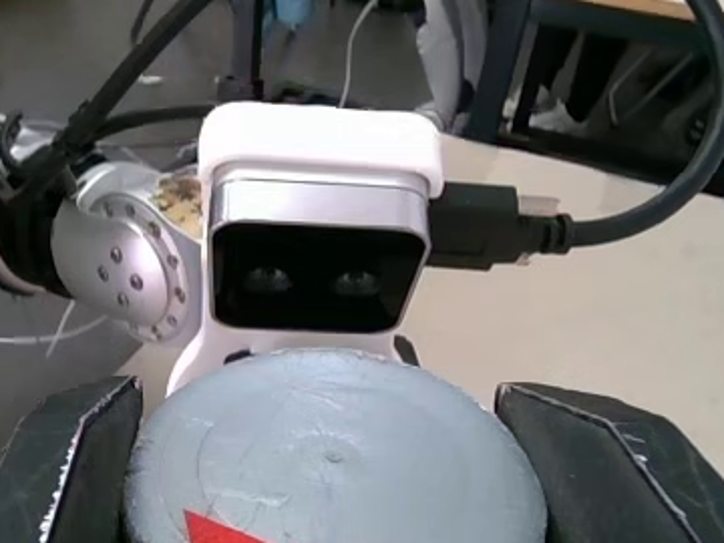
Depth-wise, the point at x=294, y=439 or the point at x=47, y=264: which comes first?

That's the point at x=294, y=439.

Could you estimate how far the point at x=684, y=443 is from the camera? No need to be exact.

It's 8 cm away.

Give me the depth of the point at x=652, y=425. No need to be exact.

8 cm, roughly.

how far the point at x=612, y=417 from the point at x=294, y=439
No need to be exact.

The distance is about 3 cm.

Let me know the depth of the point at x=184, y=226. No need to be exact.

Roughly 27 cm.

